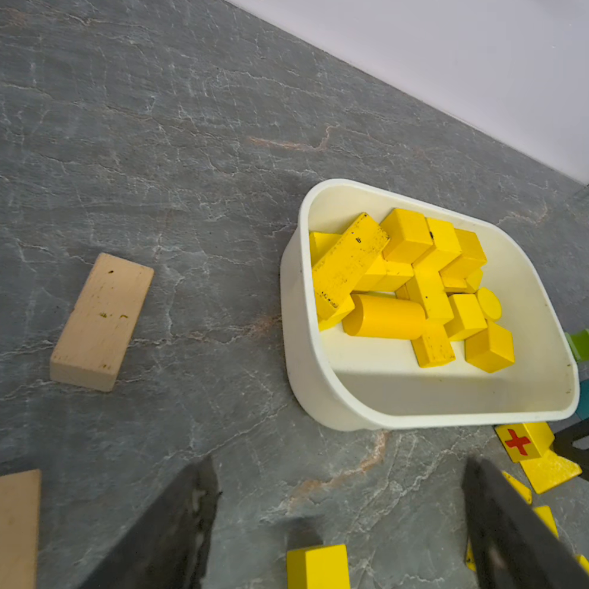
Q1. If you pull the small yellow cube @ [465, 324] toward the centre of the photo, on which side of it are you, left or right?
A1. left

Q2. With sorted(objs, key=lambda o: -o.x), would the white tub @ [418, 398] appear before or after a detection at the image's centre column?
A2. before

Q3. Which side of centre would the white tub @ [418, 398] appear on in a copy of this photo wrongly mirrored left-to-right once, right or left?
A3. left

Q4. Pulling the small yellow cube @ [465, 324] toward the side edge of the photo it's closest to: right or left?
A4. right

